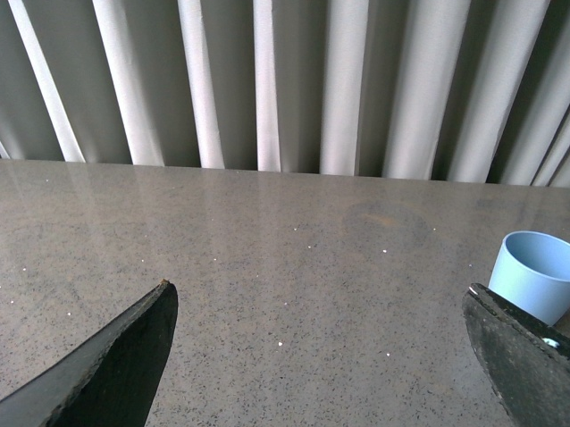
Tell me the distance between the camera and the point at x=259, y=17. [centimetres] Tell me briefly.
Depth: 57.6 centimeters.

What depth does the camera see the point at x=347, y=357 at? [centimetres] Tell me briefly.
36.4 centimeters.

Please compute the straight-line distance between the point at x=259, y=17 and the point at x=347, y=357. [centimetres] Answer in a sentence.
They're about 52.2 centimeters apart.

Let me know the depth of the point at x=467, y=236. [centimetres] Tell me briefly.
Looks like 55.6 centimeters.

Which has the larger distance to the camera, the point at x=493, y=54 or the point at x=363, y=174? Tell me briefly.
Looks like the point at x=363, y=174.

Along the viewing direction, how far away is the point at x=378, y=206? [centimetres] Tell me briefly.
63.3 centimeters, roughly.

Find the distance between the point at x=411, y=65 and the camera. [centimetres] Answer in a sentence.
Its depth is about 61.3 centimeters.

